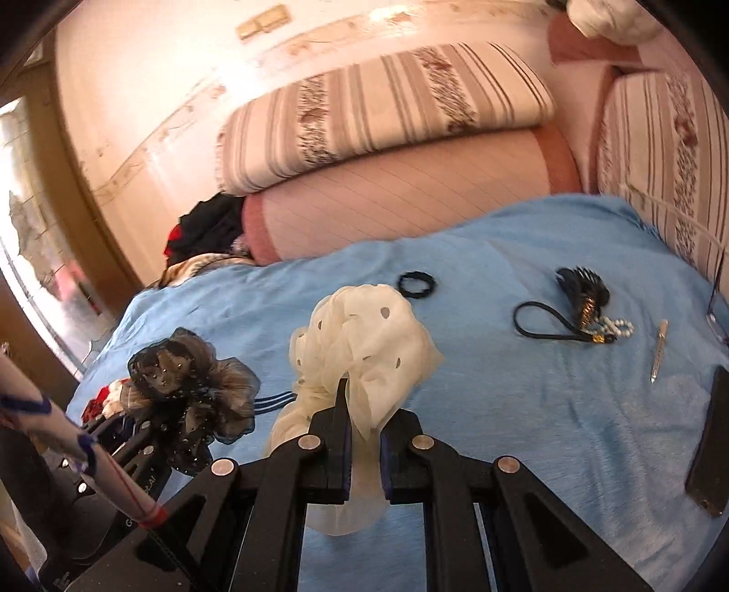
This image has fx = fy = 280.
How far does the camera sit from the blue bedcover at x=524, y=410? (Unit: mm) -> 202 millimetres.
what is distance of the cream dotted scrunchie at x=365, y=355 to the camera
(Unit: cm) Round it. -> 10 centimetres.
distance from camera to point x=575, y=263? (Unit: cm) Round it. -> 30 centimetres.
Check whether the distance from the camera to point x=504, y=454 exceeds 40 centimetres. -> No.
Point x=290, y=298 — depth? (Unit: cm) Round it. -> 46 centimetres.
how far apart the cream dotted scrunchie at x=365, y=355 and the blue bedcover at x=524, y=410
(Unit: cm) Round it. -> 19 centimetres.
